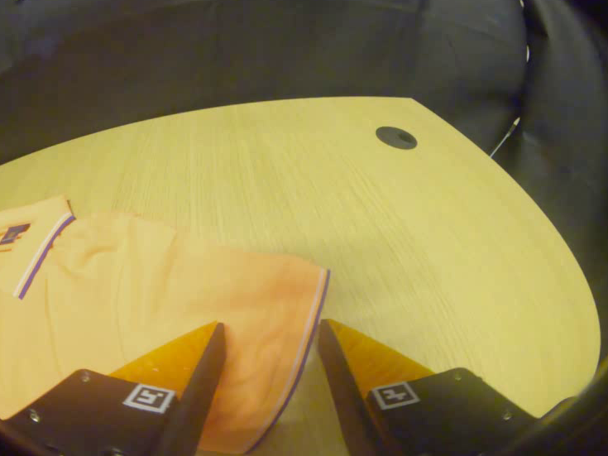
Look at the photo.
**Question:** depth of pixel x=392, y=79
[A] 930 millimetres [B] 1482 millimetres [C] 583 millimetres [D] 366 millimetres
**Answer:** [D] 366 millimetres

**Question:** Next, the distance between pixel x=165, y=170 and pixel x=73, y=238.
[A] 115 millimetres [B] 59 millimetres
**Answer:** [A] 115 millimetres

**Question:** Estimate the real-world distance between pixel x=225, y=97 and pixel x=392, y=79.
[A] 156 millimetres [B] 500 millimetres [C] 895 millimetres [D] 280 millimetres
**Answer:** [D] 280 millimetres

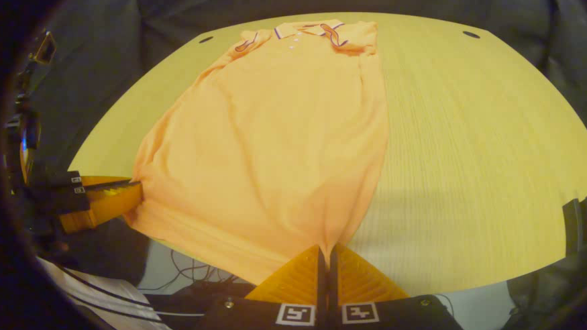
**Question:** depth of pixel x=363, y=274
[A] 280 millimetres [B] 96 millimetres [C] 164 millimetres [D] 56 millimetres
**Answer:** [B] 96 millimetres

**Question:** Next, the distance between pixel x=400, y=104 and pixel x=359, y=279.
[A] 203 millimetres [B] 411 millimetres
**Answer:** [A] 203 millimetres

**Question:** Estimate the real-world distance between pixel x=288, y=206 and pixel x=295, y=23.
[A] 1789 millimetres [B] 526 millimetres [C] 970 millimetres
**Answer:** [B] 526 millimetres

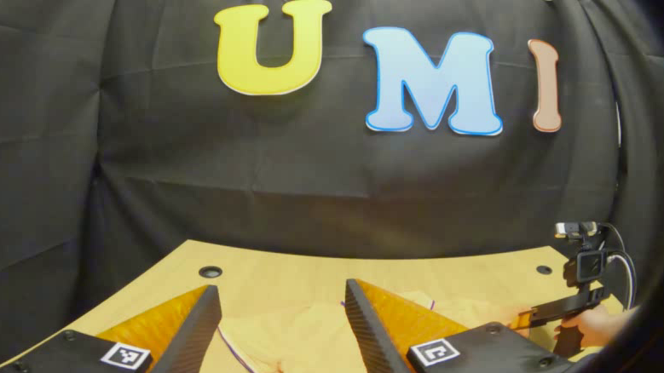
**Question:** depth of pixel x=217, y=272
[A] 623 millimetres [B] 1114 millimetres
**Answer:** [A] 623 millimetres

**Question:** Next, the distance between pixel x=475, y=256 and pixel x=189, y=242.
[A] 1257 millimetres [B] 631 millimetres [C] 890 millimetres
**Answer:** [C] 890 millimetres

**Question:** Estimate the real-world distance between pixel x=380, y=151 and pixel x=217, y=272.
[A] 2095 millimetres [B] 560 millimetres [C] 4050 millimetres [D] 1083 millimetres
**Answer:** [B] 560 millimetres

